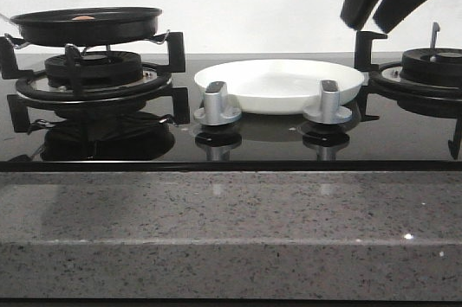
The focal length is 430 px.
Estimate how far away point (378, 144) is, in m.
0.843
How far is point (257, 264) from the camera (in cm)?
23.7
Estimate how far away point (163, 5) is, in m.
0.760
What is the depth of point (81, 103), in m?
0.449
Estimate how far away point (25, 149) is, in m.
0.869
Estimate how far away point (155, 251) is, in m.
0.234
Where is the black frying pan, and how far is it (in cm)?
(79, 26), 43.3 cm
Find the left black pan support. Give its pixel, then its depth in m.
(6, 46), 0.501 m
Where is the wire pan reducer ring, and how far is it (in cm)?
(165, 38), 51.7 cm
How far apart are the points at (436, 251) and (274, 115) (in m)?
0.207
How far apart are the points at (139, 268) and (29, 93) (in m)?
0.326
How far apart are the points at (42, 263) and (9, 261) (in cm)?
1.9
